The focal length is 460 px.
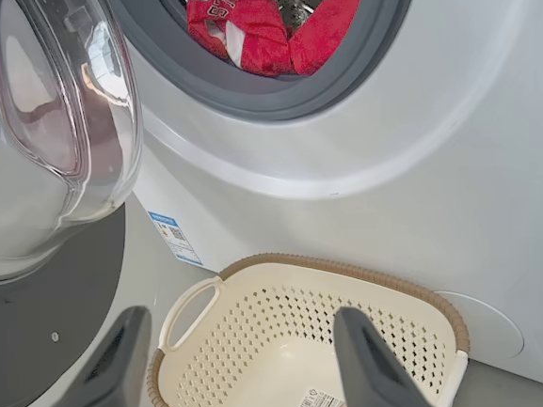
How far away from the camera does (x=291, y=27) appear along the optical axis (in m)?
0.462

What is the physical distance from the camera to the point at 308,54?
0.429m

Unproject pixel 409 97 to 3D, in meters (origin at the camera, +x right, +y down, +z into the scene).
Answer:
(0.096, -0.073, 0.342)

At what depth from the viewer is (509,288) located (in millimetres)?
387

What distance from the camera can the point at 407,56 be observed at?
0.325 m

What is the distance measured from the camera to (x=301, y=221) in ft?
1.604

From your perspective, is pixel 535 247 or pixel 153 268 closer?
pixel 535 247

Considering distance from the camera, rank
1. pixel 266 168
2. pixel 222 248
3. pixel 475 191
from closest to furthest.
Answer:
pixel 475 191, pixel 266 168, pixel 222 248

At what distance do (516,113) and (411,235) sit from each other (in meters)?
0.147

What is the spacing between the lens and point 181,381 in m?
0.481

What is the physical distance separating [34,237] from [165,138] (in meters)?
0.269

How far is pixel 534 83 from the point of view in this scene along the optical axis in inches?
10.78

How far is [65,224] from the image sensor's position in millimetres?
298

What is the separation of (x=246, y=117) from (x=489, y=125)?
0.734 ft

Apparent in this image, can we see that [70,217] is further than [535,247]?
No

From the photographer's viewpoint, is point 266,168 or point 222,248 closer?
point 266,168

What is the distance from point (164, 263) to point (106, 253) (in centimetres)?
41.6

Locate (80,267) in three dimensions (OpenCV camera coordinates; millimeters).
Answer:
(-153, 52, 353)

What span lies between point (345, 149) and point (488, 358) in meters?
0.258

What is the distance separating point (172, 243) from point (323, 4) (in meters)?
0.460

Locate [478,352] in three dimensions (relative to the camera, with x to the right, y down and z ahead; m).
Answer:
(0.206, 0.150, 0.469)

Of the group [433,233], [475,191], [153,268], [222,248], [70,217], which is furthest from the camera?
[153,268]

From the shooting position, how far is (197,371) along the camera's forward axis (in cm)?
50.5
